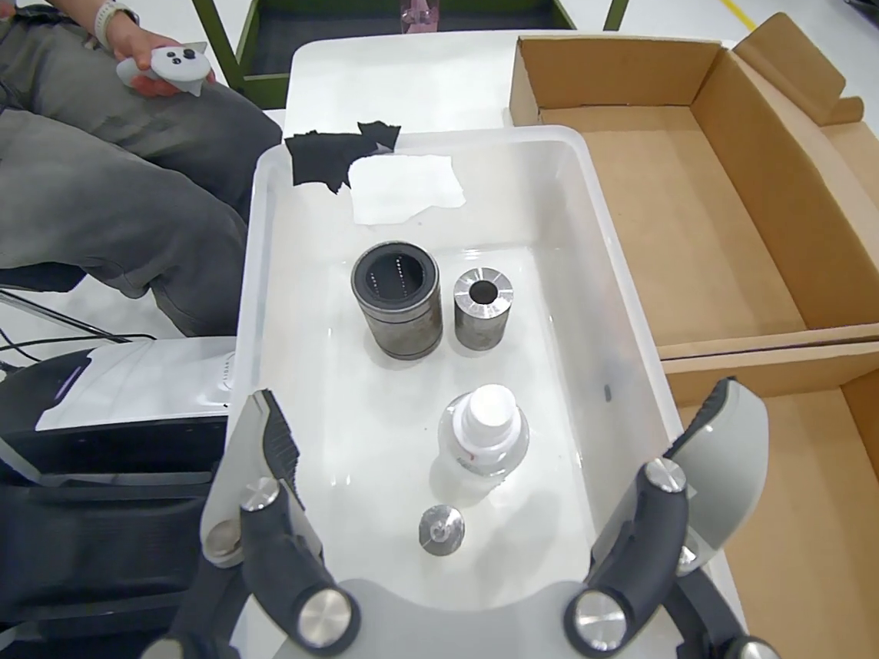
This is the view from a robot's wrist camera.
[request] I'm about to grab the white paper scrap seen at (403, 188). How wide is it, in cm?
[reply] Around 4.6 cm across.
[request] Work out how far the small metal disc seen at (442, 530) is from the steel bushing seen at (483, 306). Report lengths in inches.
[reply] Close to 5.2 in.
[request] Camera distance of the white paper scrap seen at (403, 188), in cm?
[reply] Roughly 24.7 cm.
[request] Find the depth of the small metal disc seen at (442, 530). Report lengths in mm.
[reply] The depth is 183 mm.
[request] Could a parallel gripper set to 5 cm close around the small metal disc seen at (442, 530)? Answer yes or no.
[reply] Yes
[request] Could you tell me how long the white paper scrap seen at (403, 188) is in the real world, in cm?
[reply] close to 7.2 cm
